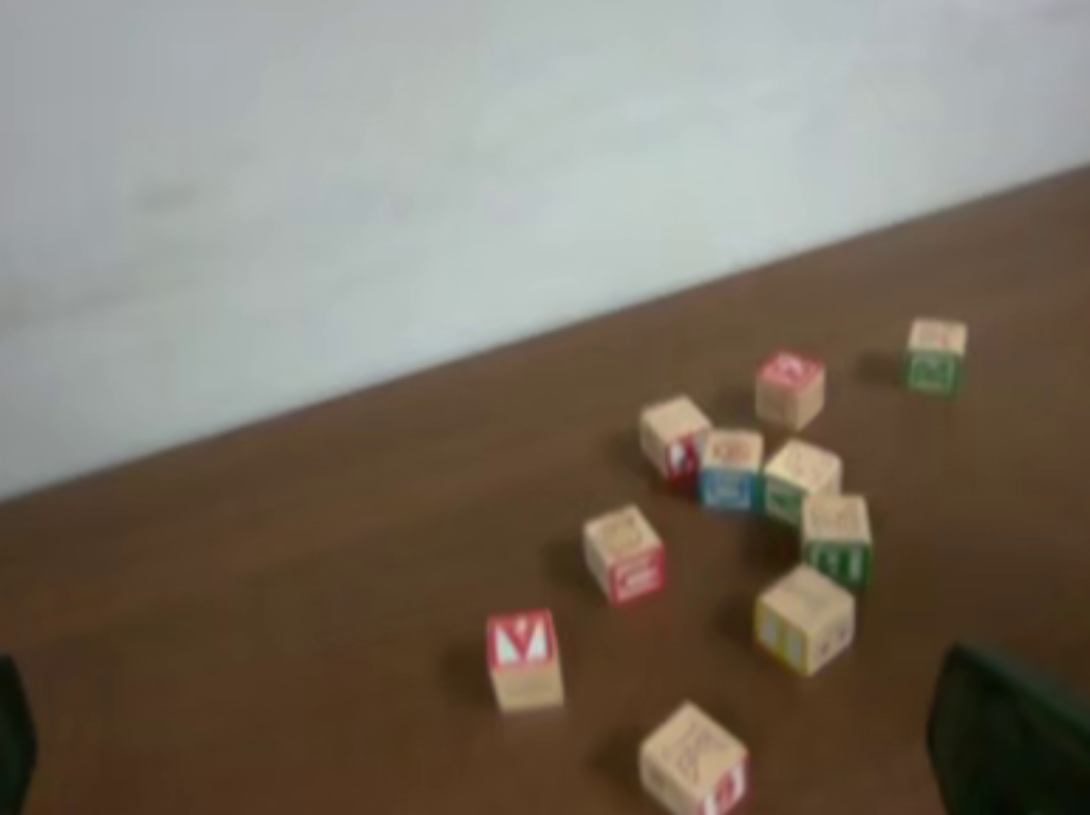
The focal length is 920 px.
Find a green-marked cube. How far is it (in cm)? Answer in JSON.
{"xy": [941, 338], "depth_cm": 54.3}
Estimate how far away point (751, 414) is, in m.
0.565
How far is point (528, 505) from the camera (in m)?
0.533
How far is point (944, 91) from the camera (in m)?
0.677
